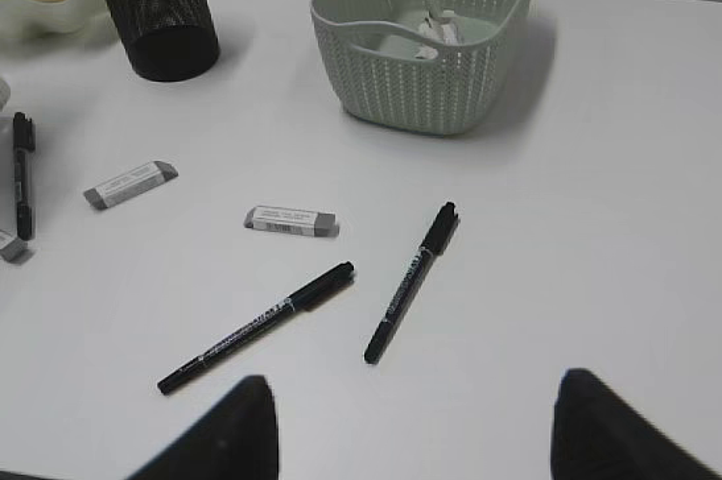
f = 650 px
If a plan requires the eraser at (127,186) to be right of the gripper in the camera view, is that requirement met?
No.
Suppose the image is rotated 180 degrees. Which of the eraser at (127,186) or the black pen at (330,282) would end up nearer the top edge?
The black pen.
To put a marker next to the eraser at (127,186) on the side farthest from the black pen at (330,282), should it go on the right or left of the eraser at (127,186) in the photo?
Left.
If the next step is grabbing the black pen at (330,282), which way, left or right in the camera image, should the gripper head?
Left.
